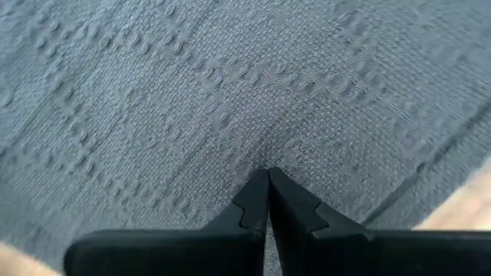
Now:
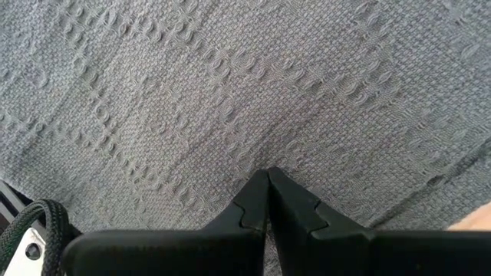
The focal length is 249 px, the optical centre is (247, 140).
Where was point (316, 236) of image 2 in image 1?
on the gripper
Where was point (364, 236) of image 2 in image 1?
on the gripper
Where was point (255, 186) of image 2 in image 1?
on the gripper
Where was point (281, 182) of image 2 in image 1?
on the gripper
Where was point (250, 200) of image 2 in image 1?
on the gripper
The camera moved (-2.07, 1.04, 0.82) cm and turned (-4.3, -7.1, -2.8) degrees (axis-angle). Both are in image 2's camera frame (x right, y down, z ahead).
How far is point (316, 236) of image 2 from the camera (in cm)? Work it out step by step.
In image 1: it moves with the camera, so can't triangulate
Depth by eye ~ 5.6 cm
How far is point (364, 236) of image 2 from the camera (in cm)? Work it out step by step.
In image 1: it moves with the camera, so can't triangulate
Depth by eye ~ 3.8 cm
